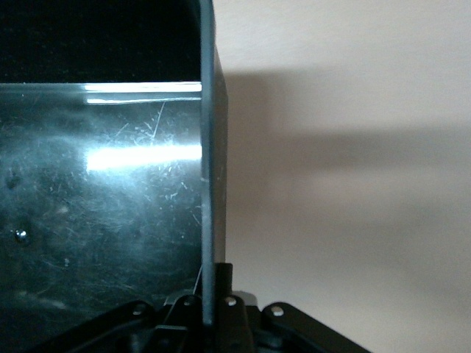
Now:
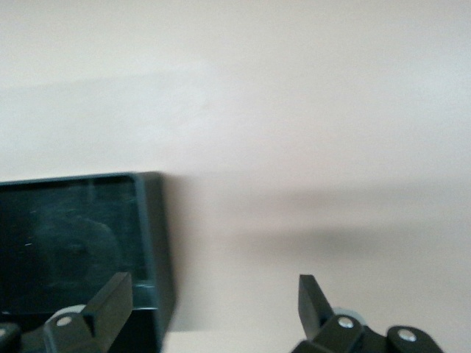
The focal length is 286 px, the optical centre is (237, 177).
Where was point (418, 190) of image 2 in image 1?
out of view
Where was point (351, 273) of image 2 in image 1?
out of view
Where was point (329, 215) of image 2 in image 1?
[455, 203]
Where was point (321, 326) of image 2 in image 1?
on the gripper
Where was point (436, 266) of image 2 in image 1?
out of view
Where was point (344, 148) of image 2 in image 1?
out of view
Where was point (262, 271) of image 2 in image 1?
[317, 289]
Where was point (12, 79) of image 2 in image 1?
out of view
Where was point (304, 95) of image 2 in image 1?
out of view
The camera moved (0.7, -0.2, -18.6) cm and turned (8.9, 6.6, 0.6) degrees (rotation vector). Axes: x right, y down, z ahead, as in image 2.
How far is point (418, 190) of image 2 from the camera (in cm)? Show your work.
Same point in image 1: out of view, so can't triangulate
Depth by eye ≈ 39.4 cm
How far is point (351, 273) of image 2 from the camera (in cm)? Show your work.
Same point in image 1: out of view, so can't triangulate
Depth by eye ≈ 41.6 cm
